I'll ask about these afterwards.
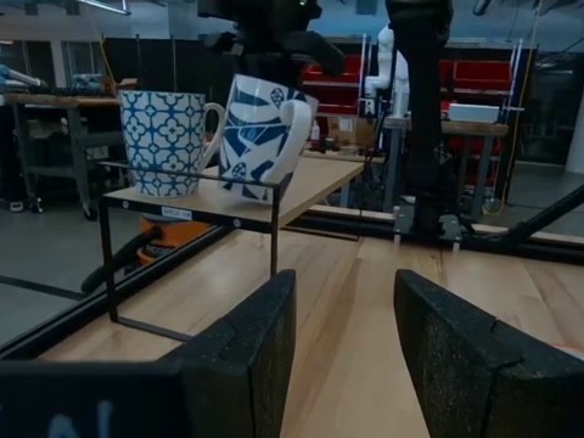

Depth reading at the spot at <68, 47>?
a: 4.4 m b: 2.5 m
a
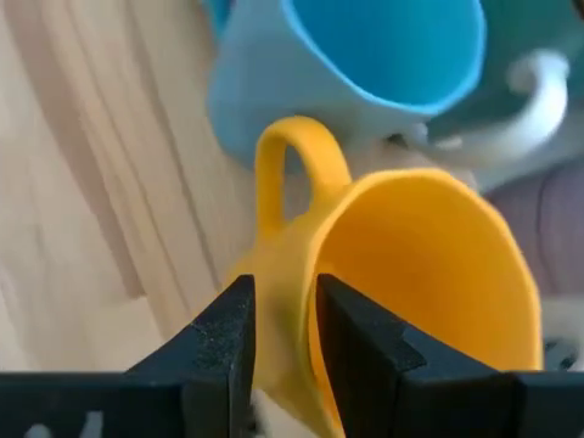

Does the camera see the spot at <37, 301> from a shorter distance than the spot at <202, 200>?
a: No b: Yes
b
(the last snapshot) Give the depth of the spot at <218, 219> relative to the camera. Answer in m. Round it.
0.3 m
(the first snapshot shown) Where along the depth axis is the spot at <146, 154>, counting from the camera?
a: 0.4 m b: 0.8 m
a
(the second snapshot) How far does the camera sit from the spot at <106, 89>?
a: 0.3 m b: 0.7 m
a
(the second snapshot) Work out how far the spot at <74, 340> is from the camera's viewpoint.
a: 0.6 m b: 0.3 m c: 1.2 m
b
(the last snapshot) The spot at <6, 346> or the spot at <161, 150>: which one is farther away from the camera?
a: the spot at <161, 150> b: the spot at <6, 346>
a
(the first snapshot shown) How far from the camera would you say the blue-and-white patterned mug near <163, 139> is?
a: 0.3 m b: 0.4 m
b
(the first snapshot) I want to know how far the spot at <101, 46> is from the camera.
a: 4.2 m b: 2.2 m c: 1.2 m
a
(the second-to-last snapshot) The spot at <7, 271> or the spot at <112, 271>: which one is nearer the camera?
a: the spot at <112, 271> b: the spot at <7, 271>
a
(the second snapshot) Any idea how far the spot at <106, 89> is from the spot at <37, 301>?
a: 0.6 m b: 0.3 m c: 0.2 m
c
